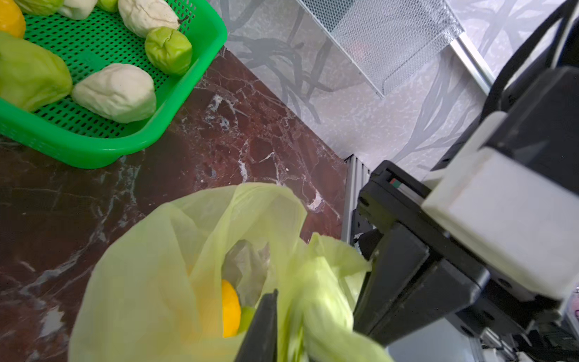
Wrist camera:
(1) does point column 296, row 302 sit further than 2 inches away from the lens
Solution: yep
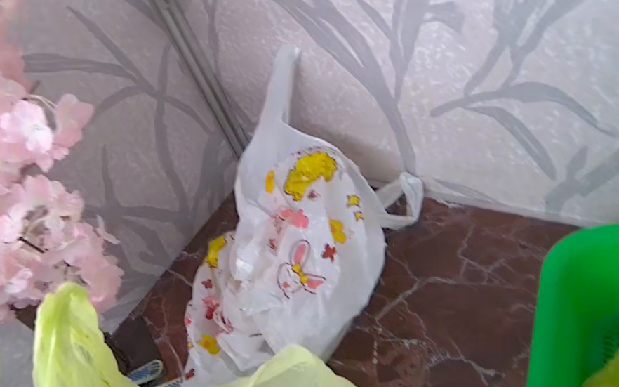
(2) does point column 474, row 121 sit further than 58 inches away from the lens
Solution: nope
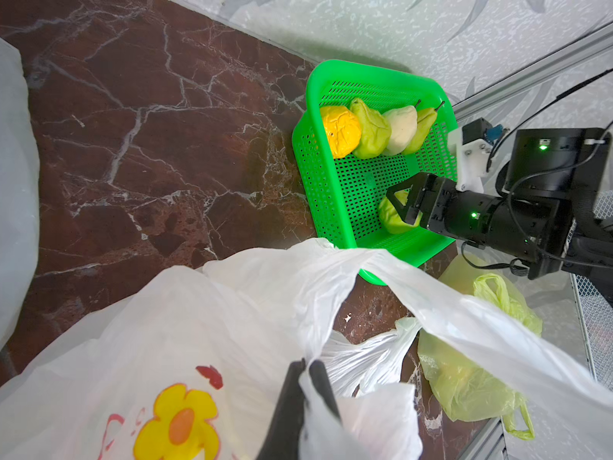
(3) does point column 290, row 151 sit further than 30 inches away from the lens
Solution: nope
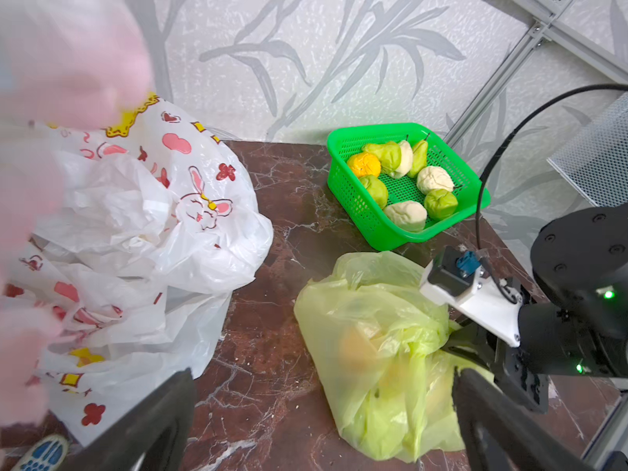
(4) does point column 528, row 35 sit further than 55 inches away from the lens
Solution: nope
